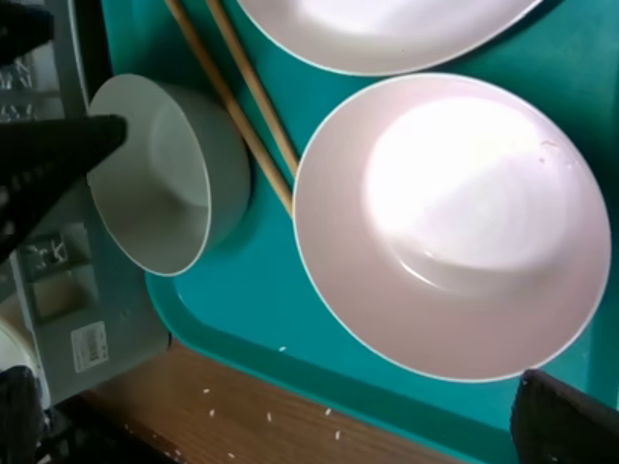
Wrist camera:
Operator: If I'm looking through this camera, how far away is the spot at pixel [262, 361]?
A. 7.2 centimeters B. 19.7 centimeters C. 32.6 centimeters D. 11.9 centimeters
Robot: C
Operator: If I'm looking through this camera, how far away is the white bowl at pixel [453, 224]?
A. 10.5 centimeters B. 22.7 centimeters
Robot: B
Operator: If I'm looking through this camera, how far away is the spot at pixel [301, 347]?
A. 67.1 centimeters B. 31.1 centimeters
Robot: B
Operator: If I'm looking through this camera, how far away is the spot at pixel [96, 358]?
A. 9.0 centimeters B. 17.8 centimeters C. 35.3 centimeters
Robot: C
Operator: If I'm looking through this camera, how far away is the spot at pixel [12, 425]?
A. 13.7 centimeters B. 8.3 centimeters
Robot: B
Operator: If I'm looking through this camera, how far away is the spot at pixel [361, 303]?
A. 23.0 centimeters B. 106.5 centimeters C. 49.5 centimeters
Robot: A
